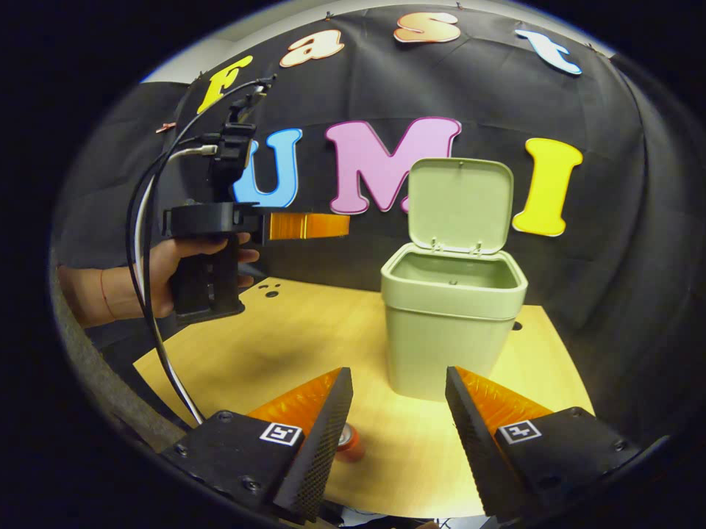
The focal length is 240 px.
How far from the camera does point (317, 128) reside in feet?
1.830

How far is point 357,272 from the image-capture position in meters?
0.815

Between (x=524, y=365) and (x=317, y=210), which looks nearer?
(x=524, y=365)

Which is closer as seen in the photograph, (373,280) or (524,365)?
(524,365)

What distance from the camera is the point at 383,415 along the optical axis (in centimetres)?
34.7

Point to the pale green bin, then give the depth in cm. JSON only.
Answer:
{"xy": [451, 323], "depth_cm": 27.9}

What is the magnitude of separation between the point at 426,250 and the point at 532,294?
18.20 inches

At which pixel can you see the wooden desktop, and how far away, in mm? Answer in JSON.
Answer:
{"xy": [279, 345], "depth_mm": 592}

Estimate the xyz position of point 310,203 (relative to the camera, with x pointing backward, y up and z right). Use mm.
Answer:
(-700, 213, -136)

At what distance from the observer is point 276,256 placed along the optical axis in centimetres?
92.0

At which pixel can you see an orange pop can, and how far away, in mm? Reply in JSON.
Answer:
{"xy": [348, 440], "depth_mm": 226}

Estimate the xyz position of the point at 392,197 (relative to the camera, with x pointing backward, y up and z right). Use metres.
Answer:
(-0.598, 0.204, 0.099)

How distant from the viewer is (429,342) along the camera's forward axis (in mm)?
308

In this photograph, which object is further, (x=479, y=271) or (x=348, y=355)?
(x=348, y=355)

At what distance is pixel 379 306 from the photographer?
0.754m

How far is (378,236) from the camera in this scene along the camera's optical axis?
683mm

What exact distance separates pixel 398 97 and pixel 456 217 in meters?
0.393

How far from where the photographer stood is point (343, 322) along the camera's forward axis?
68.6cm

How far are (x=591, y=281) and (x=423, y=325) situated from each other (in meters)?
0.667

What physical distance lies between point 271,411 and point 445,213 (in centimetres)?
43.7
